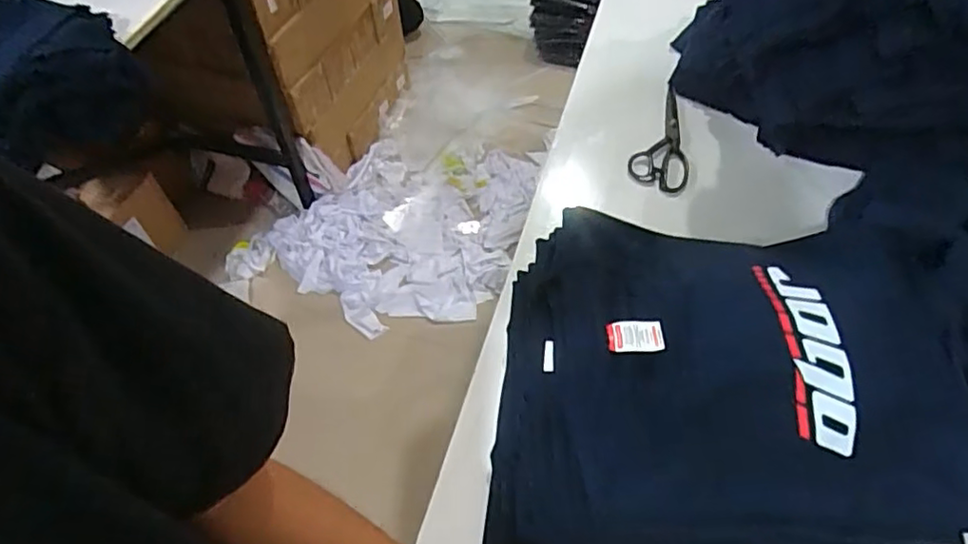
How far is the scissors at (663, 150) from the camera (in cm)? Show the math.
Edge pixels: (675, 94), (629, 176)
Real size parallel to the image plane ~ 13.6 cm
Size in pixels = sqrt((675 - 629)**2 + (176 - 94)**2) = 94 px
Focal length ~ 610 px
Distance = focal length * real size / size in pixels = 610 * 13.6 / 94 = 88.3 cm
